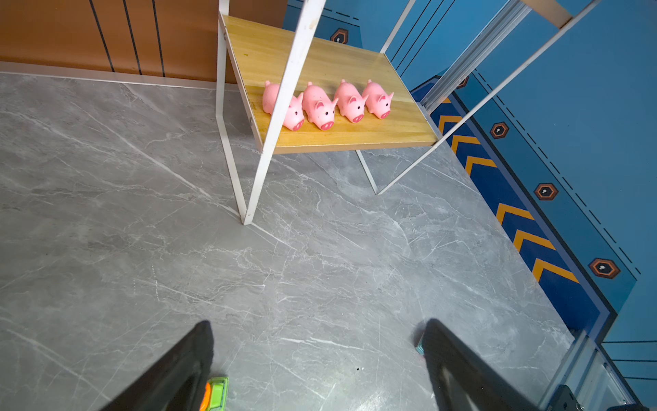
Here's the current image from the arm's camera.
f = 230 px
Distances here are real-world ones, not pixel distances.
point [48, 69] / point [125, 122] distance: 13 centimetres
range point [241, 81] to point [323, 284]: 28 centimetres
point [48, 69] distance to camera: 33 centimetres
